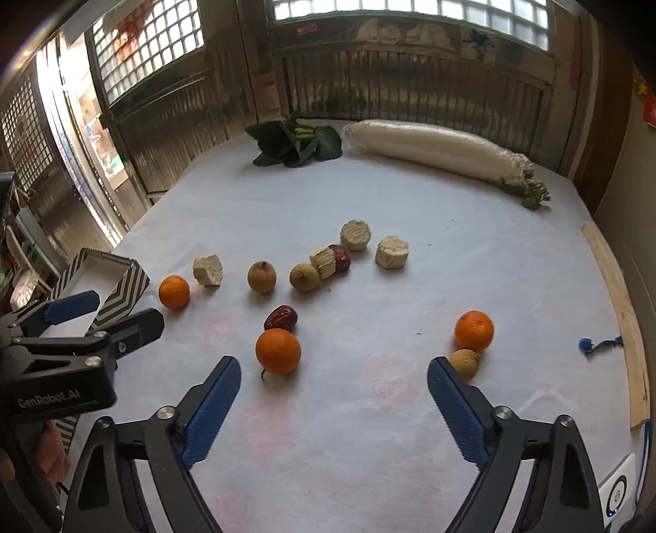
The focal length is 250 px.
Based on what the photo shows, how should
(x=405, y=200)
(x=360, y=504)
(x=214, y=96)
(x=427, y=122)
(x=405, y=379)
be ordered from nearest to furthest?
(x=360, y=504) → (x=405, y=379) → (x=405, y=200) → (x=427, y=122) → (x=214, y=96)

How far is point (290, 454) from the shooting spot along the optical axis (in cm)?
14.1

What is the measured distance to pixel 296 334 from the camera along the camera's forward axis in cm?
19.6

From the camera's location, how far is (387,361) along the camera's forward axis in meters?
0.176

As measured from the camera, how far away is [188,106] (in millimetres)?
537

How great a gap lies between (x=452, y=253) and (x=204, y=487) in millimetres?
299

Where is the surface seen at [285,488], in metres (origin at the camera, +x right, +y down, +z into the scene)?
(-0.029, 0.129, 0.126)

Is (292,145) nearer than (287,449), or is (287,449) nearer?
(287,449)

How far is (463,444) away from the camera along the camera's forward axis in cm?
6.8

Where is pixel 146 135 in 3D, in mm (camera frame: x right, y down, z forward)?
(-710, -602, 646)

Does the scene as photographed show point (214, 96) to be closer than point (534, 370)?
No

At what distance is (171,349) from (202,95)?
0.727 metres

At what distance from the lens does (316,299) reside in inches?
8.46

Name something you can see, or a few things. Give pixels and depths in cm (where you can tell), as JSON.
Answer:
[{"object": "wooden strip", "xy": [621, 324]}, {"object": "longan", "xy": [464, 362], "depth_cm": 14.7}]

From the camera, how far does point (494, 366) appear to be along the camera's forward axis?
16.1 centimetres

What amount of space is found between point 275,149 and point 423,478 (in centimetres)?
48.9

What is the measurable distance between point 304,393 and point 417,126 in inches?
15.13

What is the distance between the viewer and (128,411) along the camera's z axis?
0.155 m
